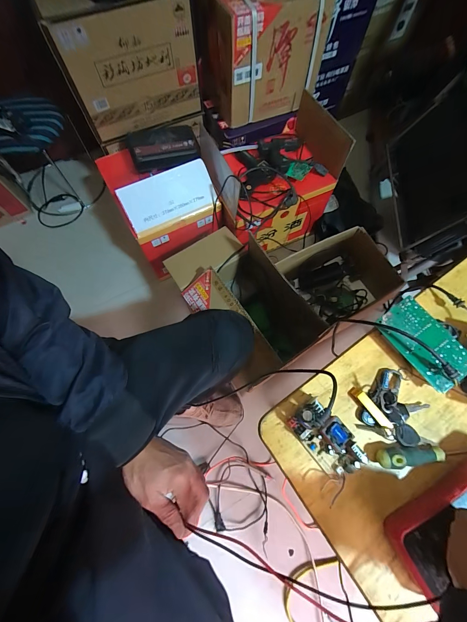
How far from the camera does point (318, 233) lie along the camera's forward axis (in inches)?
44.62

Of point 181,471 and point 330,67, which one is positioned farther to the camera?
point 330,67

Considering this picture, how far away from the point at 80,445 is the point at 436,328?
53.2 centimetres

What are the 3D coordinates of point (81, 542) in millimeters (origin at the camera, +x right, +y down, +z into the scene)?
(-231, 350, 428)

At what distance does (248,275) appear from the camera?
0.834 metres

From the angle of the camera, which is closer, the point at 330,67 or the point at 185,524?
the point at 185,524

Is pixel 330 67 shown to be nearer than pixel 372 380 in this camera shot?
No

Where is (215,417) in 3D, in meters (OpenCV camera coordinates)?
(-0.054, 0.319, 0.836)

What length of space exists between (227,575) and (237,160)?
3.885ft

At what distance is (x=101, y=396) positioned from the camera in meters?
0.369

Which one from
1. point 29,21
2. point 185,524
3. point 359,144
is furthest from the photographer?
point 359,144

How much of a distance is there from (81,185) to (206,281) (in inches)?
37.22

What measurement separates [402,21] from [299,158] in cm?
81.3

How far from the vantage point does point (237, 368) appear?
0.511 meters

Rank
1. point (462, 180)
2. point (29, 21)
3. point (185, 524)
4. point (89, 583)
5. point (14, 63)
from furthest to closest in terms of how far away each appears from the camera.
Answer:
point (462, 180)
point (14, 63)
point (29, 21)
point (89, 583)
point (185, 524)

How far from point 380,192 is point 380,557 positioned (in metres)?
1.290

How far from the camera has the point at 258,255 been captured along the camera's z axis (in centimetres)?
76.7

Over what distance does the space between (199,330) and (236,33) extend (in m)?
0.745

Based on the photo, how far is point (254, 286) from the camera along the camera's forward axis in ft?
2.790

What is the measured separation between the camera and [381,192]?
1.190 meters

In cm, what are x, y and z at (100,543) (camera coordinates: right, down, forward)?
(-20.6, 35.9, 43.8)

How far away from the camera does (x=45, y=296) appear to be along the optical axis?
0.354m

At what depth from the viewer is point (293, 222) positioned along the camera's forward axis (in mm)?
994
